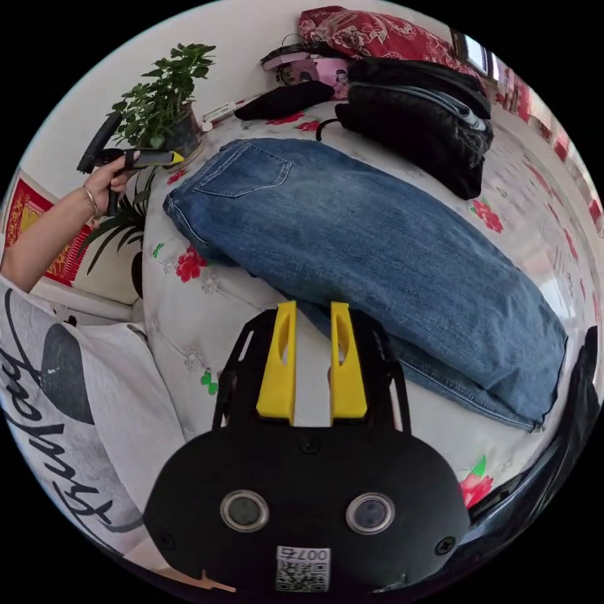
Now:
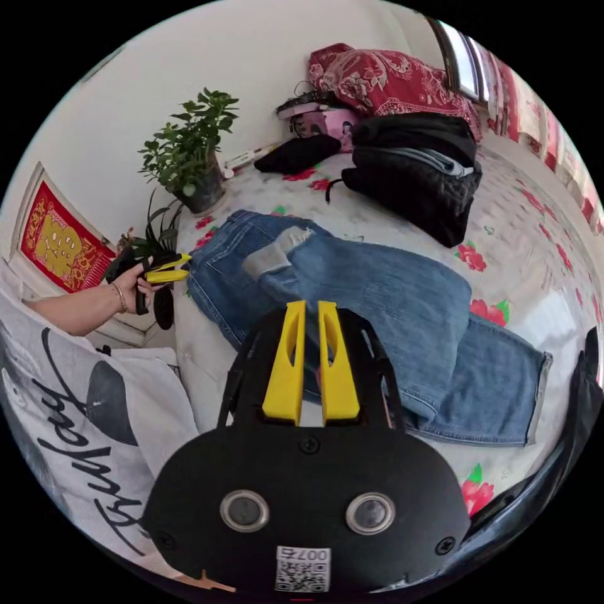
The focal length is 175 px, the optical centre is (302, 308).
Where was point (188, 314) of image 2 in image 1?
[155, 277]
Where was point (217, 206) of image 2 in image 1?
[192, 158]
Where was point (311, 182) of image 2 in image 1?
[299, 124]
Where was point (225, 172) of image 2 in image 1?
[203, 126]
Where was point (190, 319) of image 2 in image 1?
[157, 281]
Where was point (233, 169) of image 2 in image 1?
[212, 122]
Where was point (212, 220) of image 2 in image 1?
[185, 173]
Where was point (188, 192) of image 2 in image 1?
[156, 144]
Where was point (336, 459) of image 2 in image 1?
on the gripper
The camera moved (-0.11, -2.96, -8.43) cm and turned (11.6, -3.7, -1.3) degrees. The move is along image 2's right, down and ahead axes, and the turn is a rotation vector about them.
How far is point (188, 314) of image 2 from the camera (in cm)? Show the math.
In image 1: (155, 277)
Lens distortion: too large to triangulate
Estimated depth ≈ 44.5 cm
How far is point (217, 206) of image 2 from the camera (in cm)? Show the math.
In image 1: (192, 158)
Lens distortion: too large to triangulate
Estimated depth ≈ 71.6 cm
